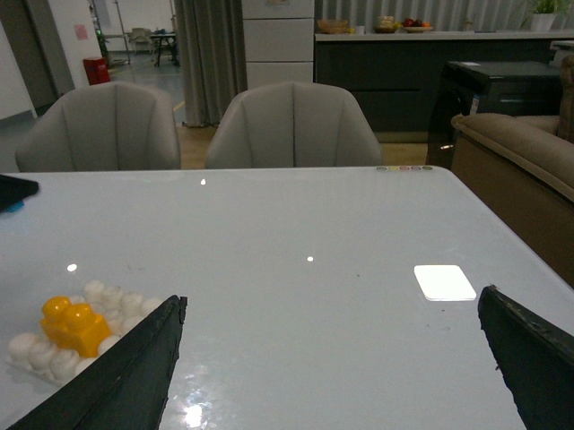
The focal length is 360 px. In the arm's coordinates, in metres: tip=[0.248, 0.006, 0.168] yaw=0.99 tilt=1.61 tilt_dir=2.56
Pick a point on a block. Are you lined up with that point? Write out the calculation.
Block: pixel (72, 323)
Spot straight below the gripper: below the picture
Error right in the picture ≈ -0.233 m
Error up in the picture ≈ 0.191 m
Picture right, in the arm's axes = (cos(yaw), sin(yaw)) = (cos(0.99), sin(0.99)) = (0.549, 0.836)
Picture up, in the arm's axes = (-sin(yaw), cos(yaw)) = (-0.836, 0.549)
Move = error right * picture right + error up * picture up = -0.233 * (0.549, 0.836) + 0.191 * (-0.836, 0.549) = (-0.288, -0.090) m
New position = tip + move = (0.248, 0.006) + (-0.288, -0.090) = (-0.040, -0.084) m
Distance to move = sqrt((-0.288)^2 + (-0.090)^2) = 0.302 m
Lined up (within 0.02 m)? 0.302 >= 0.02, so no
